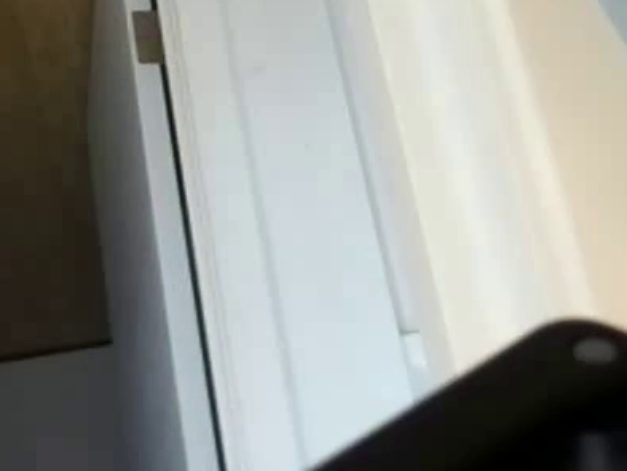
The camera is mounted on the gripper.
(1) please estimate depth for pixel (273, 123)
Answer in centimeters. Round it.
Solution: 160
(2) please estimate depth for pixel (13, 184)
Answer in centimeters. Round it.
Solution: 303
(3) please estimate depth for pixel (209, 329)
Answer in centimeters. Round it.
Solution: 152
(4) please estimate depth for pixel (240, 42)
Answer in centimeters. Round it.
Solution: 165
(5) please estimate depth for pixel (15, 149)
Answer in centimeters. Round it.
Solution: 286
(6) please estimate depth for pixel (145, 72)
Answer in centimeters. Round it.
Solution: 177
